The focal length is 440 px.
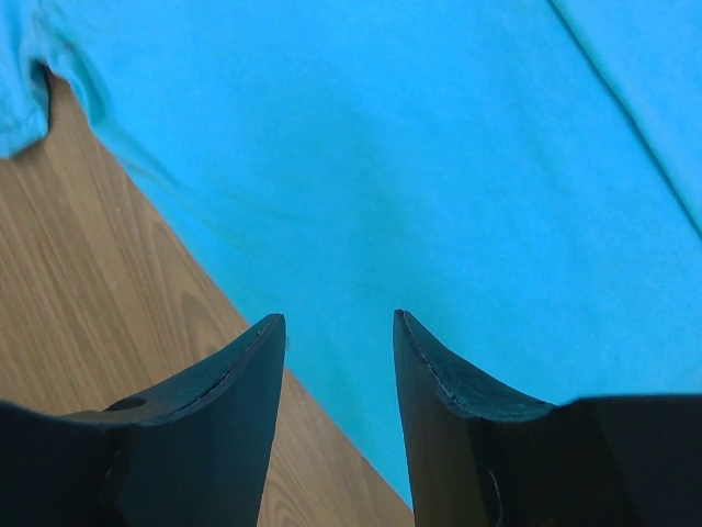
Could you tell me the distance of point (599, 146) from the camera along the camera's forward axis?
23.5cm

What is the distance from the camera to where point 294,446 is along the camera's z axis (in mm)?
266

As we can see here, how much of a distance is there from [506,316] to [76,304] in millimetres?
261

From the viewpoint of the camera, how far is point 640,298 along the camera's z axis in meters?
0.242

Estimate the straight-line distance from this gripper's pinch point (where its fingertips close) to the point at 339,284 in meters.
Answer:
0.105

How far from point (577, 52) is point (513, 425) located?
0.253m

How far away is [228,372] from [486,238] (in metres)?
0.188

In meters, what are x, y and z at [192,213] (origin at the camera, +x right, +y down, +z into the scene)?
(-0.095, -0.031, 0.255)

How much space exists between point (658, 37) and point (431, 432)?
0.254 metres

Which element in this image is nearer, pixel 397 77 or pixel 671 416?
pixel 671 416

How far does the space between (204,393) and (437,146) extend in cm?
19.9

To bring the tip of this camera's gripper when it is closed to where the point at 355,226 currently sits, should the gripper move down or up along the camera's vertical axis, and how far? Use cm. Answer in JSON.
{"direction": "up", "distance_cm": 4.2}

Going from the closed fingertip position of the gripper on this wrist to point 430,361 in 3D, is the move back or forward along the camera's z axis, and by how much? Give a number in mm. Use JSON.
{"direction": "back", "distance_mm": 52}

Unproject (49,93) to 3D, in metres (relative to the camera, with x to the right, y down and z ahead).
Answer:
(-0.180, -0.103, 0.255)

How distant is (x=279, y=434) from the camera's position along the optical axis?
266mm

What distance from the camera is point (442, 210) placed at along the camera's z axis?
24.5 centimetres

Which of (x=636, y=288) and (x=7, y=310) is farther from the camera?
(x=7, y=310)

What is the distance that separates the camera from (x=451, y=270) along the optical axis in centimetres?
24.8

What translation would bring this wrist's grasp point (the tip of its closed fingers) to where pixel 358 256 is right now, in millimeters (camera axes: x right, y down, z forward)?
(8, -25, 102)

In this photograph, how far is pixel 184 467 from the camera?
0.064 metres

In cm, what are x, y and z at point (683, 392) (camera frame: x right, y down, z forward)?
(18.9, 7.2, 24.6)

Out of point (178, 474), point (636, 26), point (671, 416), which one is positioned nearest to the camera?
point (671, 416)

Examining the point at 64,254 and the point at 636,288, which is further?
the point at 64,254

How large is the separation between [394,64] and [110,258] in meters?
0.203

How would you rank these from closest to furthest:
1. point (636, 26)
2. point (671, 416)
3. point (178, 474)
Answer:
point (671, 416), point (178, 474), point (636, 26)

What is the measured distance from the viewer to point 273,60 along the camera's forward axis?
0.793 feet

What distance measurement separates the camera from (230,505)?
87mm
